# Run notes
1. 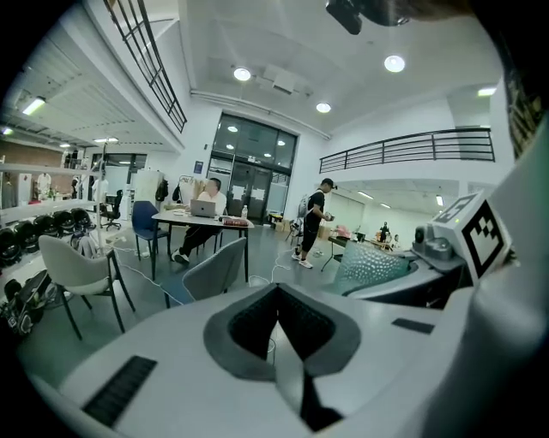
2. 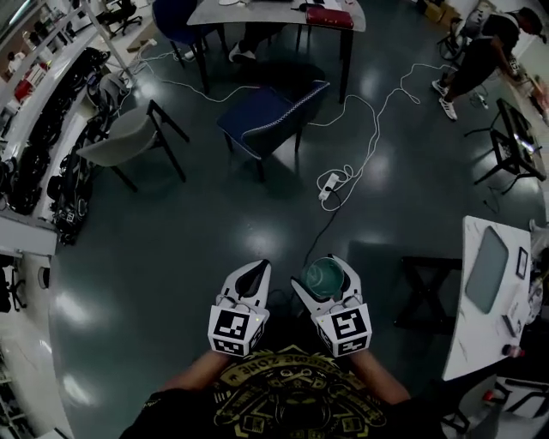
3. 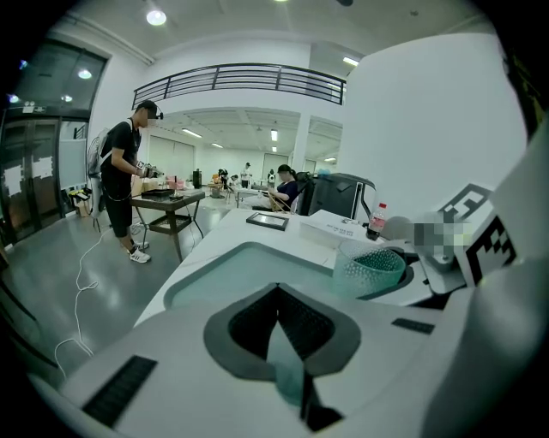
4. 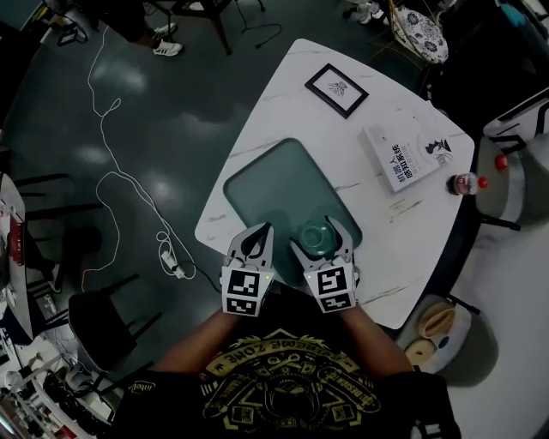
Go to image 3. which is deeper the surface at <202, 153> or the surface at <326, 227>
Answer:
surface at <202, 153>
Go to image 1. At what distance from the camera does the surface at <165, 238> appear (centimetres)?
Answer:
218
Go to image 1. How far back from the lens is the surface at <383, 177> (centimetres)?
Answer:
292
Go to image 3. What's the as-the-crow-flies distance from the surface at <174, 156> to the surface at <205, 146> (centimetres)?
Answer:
139
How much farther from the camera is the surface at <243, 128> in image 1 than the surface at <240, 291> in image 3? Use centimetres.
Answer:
453
